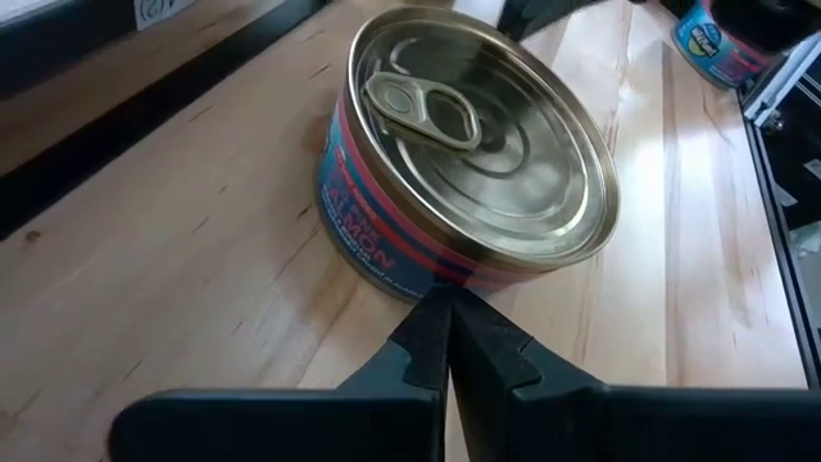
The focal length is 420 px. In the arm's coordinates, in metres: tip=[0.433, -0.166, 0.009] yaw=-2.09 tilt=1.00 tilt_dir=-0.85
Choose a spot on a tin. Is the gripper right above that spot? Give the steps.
Tin: pixel (468, 185)
Where the gripper would land: (451, 306)
Gap right in the image ≈ -0.006 m (measured in the arm's xy plane; from this camera angle, the point appears right of the landing spot)
Gap up in the image ≈ 0.024 m
Image right, in the arm's axes = (cos(yaw), sin(yaw)) = (cos(-2.09), sin(-2.09)) = (-0.496, -0.868)
Image up, in the arm's axes = (-sin(yaw), cos(yaw)) = (0.868, -0.496)
Move = gap right * image right + gap up * image up = -0.006 * (-0.496, -0.868) + 0.024 * (0.868, -0.496) = (0.024, -0.007) m
New position = tip + move = (0.433, -0.166) + (0.024, -0.007) = (0.457, -0.173) m
Distance to move = sqrt(0.024^2 + (-0.007)^2) = 0.025 m
Lined up (within 0.02 m)? 0.025 >= 0.02, so no
